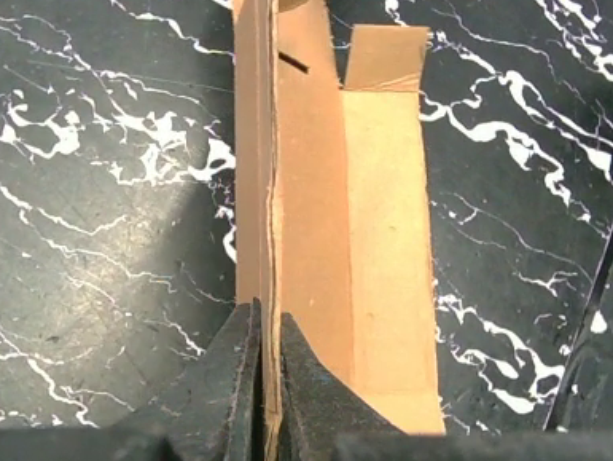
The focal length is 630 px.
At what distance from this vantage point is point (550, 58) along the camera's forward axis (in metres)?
0.441

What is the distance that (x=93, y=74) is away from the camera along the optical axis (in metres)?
0.343

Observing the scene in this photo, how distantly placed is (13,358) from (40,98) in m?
0.138

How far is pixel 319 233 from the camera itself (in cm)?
33.5

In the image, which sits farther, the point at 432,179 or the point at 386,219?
the point at 432,179

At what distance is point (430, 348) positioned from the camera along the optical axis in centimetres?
34.9

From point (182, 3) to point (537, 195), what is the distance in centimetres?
25.0

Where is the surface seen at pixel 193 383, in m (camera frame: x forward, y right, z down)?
(0.096, -0.018, 0.024)

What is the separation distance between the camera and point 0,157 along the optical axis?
0.316m

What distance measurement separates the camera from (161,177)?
0.338 meters

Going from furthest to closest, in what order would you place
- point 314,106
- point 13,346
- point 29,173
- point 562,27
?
point 562,27 → point 314,106 → point 29,173 → point 13,346

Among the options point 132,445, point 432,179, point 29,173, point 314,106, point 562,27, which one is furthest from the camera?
point 562,27

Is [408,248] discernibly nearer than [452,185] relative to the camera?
Yes

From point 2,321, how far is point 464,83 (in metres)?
0.310

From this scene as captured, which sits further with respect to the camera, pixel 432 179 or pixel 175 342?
pixel 432 179

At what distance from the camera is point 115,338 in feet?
1.012

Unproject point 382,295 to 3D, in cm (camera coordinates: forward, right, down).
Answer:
(34.8, 4.2, 3.6)

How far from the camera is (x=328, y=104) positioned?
364 mm

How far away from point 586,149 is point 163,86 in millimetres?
281

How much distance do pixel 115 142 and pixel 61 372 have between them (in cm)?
12.4

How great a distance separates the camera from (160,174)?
1.109 feet

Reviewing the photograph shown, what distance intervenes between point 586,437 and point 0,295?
313mm

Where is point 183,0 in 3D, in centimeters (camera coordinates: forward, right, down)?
(37.1, -7.3, -13.7)
